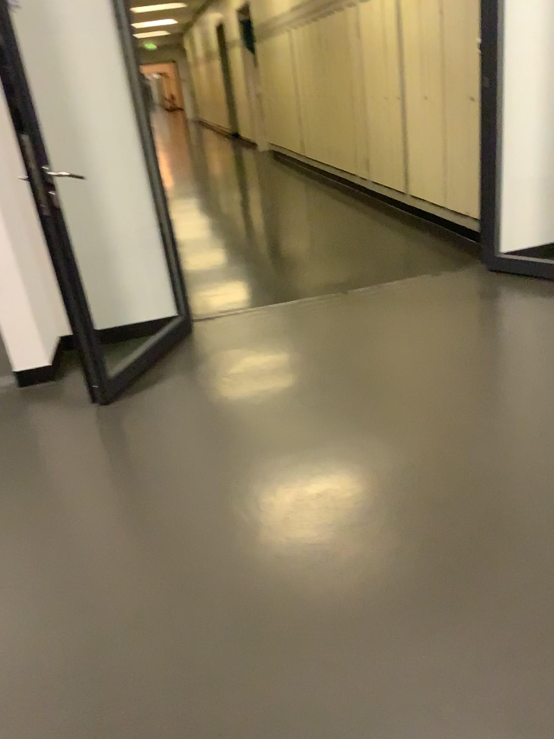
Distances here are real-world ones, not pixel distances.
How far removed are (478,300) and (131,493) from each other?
2366 millimetres

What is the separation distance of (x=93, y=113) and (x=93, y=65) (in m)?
0.23

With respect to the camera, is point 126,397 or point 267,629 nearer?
point 267,629

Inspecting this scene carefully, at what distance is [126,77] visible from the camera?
3261 millimetres

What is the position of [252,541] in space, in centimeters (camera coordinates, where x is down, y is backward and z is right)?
(54, -202, -8)

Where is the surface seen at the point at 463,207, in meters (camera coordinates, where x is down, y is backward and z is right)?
(-1.16, -4.55, 1.34)

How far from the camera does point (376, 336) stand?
3.41 m

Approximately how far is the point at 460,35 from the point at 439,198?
106cm

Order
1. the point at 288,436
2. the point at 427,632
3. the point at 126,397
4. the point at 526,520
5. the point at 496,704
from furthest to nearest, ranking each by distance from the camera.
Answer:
the point at 126,397 > the point at 288,436 > the point at 526,520 > the point at 427,632 > the point at 496,704

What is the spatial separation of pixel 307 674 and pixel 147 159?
281 centimetres

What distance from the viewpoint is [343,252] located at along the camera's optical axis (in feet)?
14.5

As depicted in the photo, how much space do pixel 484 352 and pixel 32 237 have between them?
90.8 inches

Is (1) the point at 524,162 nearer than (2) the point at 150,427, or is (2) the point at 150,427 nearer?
(2) the point at 150,427

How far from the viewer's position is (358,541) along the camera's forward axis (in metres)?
1.95

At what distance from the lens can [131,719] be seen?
1.50 meters

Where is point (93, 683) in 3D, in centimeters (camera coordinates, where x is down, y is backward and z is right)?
(79, -160, -46)

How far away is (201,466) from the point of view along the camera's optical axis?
245 cm

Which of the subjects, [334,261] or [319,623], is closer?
[319,623]

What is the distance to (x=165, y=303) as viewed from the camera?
3.76 meters

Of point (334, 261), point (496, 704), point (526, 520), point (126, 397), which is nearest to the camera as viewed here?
point (496, 704)

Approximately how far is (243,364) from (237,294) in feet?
3.78

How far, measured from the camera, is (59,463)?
262 cm

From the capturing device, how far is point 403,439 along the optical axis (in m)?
2.45
